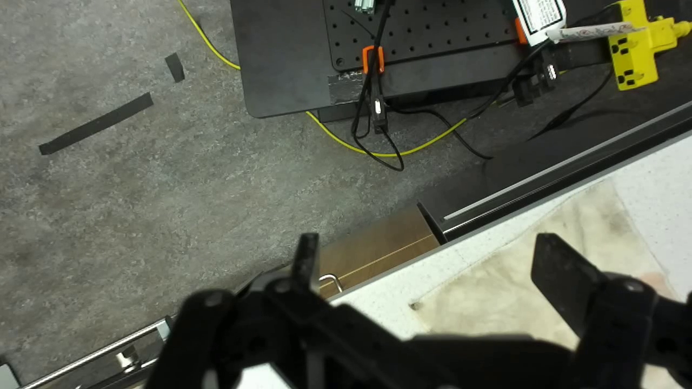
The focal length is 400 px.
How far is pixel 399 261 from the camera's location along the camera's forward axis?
669 mm

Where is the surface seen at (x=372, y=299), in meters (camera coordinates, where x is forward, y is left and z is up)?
(0.533, -0.034, -0.140)

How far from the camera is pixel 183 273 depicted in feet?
5.216

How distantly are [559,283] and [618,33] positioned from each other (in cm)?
50.0

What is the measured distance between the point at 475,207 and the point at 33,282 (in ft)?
6.096

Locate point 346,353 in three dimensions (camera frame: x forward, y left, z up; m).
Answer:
(0.083, 0.000, -0.033)

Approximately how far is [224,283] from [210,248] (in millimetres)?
152

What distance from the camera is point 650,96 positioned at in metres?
1.235

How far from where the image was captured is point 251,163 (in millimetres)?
1511

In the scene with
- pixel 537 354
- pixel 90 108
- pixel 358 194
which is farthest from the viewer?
pixel 90 108

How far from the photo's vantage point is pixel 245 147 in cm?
151.0

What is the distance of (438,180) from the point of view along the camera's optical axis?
1410 millimetres

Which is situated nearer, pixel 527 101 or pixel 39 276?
pixel 527 101

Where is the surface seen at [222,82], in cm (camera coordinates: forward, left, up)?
(150.0, 47.4, 42.8)

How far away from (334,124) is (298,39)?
2.879ft

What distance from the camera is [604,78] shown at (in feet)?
4.275

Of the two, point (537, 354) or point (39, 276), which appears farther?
point (39, 276)

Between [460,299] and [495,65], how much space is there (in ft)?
1.054

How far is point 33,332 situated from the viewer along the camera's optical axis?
1.670 m

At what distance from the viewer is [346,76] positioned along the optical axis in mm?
566

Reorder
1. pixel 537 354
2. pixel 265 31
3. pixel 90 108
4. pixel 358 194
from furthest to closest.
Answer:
pixel 90 108, pixel 358 194, pixel 265 31, pixel 537 354

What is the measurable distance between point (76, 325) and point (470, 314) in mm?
1756

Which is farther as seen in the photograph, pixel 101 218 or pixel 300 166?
pixel 101 218
